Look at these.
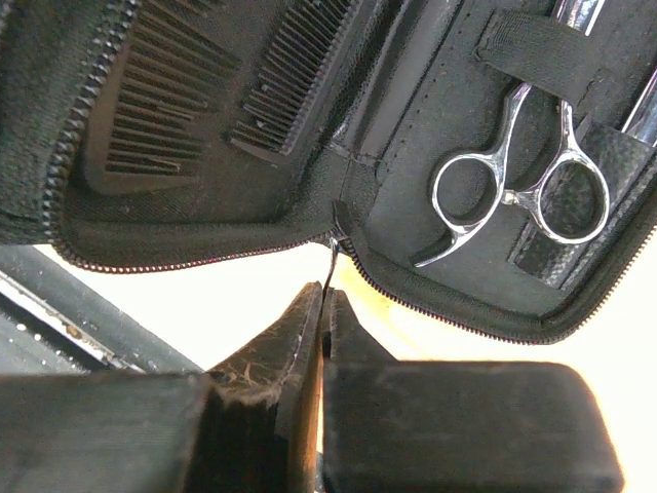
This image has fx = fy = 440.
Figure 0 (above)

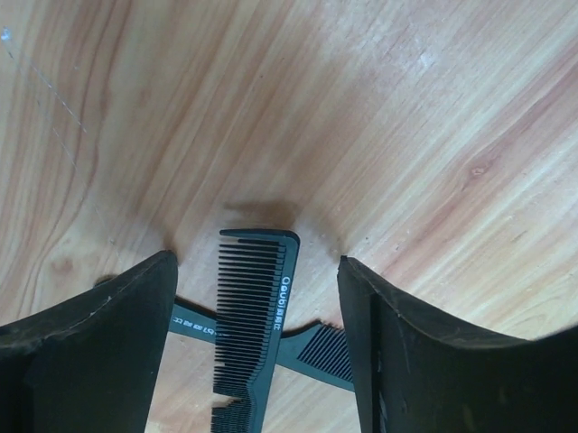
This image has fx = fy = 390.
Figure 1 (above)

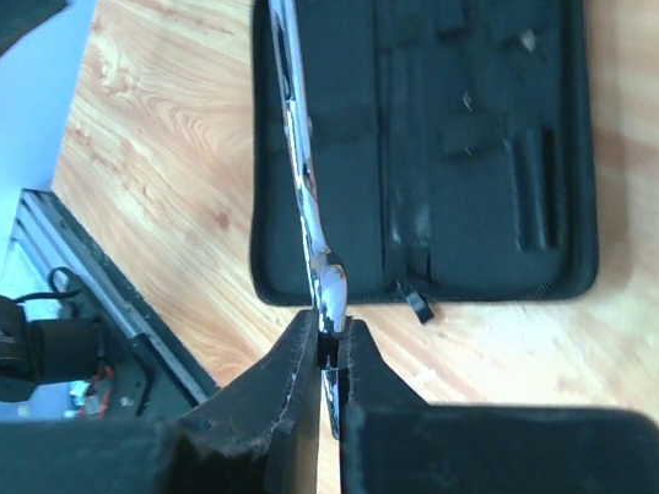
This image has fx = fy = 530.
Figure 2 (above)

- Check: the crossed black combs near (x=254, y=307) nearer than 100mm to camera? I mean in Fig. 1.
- Nope.
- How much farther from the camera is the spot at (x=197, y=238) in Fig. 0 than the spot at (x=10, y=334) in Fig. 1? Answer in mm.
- 37mm.
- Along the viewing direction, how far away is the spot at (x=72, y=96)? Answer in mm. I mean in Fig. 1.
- ~115mm.
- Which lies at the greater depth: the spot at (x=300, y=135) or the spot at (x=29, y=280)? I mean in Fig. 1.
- The spot at (x=29, y=280).
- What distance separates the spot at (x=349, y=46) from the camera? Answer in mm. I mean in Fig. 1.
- ~114mm.
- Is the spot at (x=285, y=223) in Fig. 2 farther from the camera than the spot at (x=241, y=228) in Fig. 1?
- Yep.
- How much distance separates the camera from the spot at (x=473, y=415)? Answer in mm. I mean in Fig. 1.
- ~57mm.
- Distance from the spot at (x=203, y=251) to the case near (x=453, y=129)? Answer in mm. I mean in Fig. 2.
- ~249mm.
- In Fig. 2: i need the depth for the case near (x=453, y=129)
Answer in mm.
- ~271mm.
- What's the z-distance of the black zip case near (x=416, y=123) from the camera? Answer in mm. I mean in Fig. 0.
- ~136mm.
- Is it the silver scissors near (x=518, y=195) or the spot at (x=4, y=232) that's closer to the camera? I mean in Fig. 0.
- The spot at (x=4, y=232).
